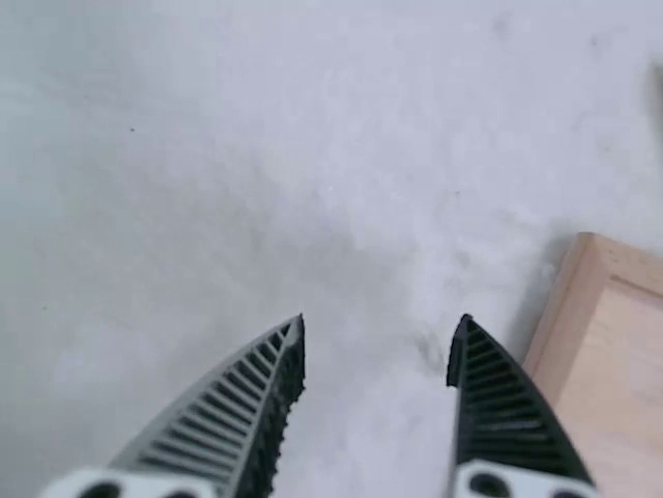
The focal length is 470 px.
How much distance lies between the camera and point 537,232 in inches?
5.53

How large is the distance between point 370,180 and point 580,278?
0.065 metres

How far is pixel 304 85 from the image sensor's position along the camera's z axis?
14.1 cm

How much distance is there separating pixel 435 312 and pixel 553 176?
53 mm

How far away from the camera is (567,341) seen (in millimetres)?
135

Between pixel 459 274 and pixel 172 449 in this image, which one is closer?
pixel 172 449

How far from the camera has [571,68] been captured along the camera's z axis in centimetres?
13.8

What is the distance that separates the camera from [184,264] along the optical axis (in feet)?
0.476

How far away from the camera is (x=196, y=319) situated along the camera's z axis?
5.74 inches

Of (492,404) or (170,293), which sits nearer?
(492,404)

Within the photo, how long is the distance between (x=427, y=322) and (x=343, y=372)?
30mm

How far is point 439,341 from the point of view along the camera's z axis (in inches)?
5.65

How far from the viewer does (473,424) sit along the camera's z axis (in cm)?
9.0

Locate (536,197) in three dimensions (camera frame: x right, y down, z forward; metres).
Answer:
(0.064, -0.013, 0.140)

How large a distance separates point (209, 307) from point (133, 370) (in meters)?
0.032

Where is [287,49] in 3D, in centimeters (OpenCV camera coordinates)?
(-1.0, -5.8, 14.1)

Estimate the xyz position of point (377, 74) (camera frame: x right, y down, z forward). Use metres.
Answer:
(0.017, -0.050, 0.140)

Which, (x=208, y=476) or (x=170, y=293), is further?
(x=170, y=293)

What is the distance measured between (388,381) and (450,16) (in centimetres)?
11.0

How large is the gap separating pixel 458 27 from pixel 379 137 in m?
0.039

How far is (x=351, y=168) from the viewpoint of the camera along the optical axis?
14.1 cm
